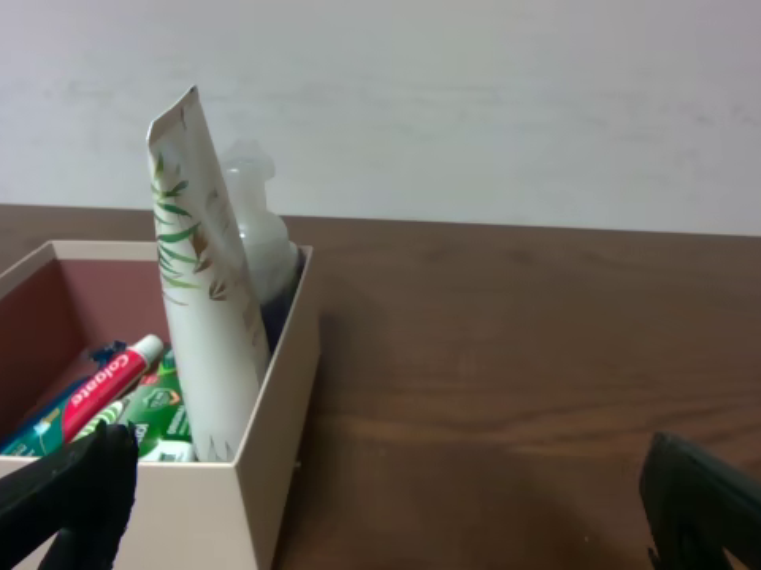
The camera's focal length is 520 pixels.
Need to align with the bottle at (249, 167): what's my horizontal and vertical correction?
Just 2.9 inches to the left and 0.5 inches up.
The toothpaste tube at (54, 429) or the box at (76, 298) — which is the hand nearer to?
The toothpaste tube is closer.
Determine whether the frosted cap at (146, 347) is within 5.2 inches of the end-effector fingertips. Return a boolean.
false
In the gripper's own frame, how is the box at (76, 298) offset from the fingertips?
Using the gripper's own axes, the move from the fingertips to the box at (76, 298) is 9.2 inches to the left, 3.8 inches down and 10.5 inches forward.
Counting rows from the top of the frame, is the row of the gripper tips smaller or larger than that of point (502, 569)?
The row number is smaller for the gripper tips.
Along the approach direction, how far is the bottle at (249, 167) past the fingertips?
7.9 inches.
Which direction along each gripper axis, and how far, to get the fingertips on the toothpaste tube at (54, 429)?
Measured from the fingertips in the gripper's frame, the toothpaste tube at (54, 429) lies 7.9 inches to the left, 5.4 inches down and 6.7 inches forward.
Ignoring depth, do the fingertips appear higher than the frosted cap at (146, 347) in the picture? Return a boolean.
False.
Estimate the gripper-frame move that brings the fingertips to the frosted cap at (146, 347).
The TCP reaches the frosted cap at (146, 347) after a tool-frame translation of 6.9 inches to the left, 5.0 inches down and 9.7 inches forward.
